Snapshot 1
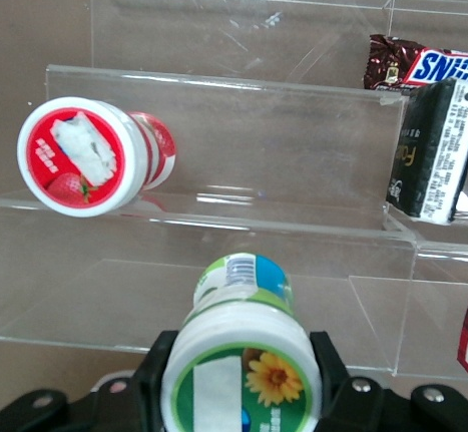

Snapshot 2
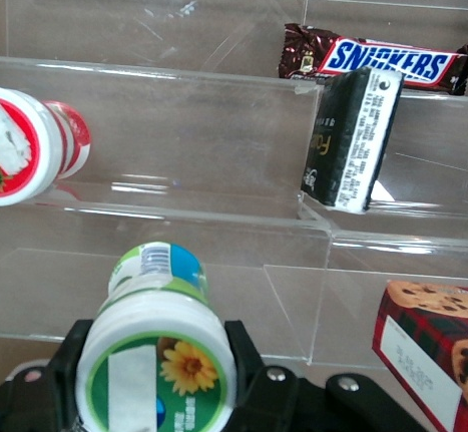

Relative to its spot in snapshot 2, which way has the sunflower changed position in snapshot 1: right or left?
Right

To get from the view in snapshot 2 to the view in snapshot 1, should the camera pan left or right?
Left

